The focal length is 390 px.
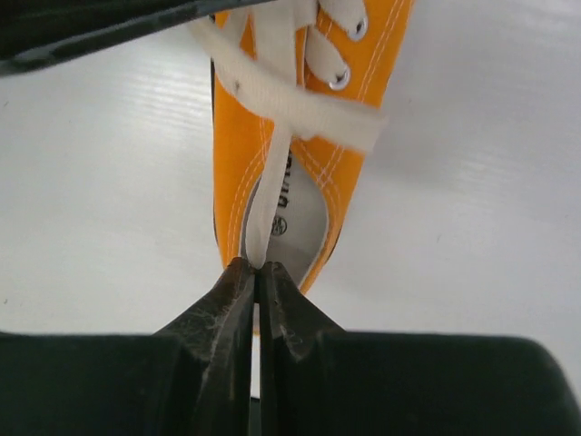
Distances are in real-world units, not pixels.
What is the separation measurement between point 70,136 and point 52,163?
2.3 centimetres

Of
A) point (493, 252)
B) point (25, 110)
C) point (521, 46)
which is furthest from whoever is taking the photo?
point (493, 252)

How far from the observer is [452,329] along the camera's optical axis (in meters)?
0.27

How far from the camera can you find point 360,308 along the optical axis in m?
0.26

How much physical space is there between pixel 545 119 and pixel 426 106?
5.7cm

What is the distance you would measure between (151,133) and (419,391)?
0.20 metres

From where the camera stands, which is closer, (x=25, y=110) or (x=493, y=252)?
(x=25, y=110)

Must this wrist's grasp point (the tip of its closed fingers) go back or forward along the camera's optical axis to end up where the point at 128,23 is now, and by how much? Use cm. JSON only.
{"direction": "back", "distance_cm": 7.7}

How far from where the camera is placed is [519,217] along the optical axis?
0.728ft

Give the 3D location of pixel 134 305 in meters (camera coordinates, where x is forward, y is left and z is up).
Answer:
(0.274, 0.112, -0.063)

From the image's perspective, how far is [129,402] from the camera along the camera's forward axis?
0.03 metres

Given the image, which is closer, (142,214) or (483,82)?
(483,82)

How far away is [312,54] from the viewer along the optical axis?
0.14m

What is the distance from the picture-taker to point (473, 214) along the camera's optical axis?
0.730 ft

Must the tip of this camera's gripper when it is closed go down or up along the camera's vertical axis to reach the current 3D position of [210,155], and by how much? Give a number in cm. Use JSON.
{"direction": "up", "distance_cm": 5.2}

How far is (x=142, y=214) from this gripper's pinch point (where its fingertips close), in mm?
116

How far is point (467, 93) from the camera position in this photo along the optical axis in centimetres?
18.9

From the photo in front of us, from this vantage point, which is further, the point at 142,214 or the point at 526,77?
the point at 142,214

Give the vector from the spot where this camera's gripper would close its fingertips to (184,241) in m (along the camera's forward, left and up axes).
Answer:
(0.093, 0.054, 0.003)

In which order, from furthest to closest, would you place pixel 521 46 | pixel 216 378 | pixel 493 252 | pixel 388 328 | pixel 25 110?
pixel 388 328 → pixel 493 252 → pixel 25 110 → pixel 521 46 → pixel 216 378

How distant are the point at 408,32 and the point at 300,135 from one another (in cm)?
7.6

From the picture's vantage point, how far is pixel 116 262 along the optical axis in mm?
254

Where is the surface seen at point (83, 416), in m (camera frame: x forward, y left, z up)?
(0.028, 0.016, -0.015)

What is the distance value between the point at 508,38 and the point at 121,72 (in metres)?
0.18

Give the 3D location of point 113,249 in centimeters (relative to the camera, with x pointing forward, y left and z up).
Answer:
(24.9, 11.6, -2.0)

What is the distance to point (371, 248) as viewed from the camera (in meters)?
0.24
